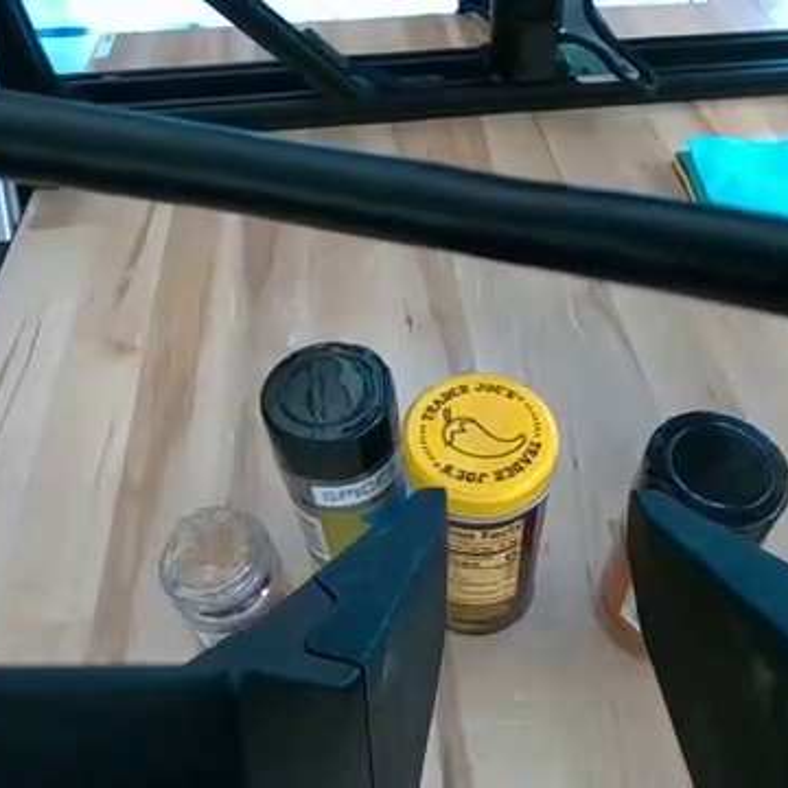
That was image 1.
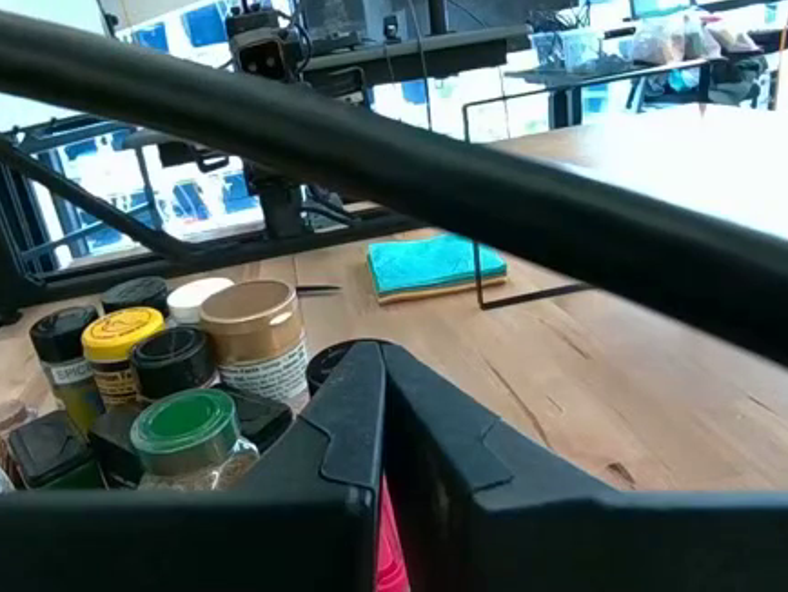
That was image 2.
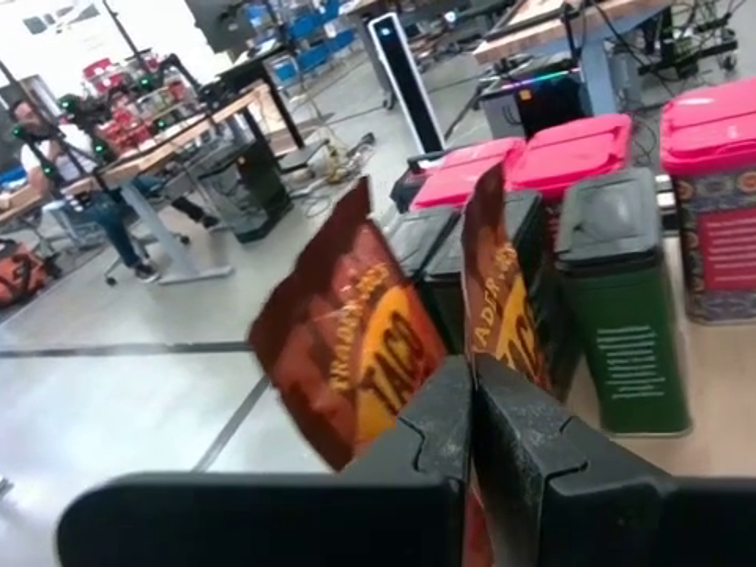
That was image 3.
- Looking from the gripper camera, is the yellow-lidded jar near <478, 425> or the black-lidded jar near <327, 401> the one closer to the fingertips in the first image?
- The yellow-lidded jar
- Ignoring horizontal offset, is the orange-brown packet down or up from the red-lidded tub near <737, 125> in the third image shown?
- Down
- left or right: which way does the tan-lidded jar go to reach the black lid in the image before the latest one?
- Left
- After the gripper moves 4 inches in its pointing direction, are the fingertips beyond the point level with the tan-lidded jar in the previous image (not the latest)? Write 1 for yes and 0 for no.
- 0
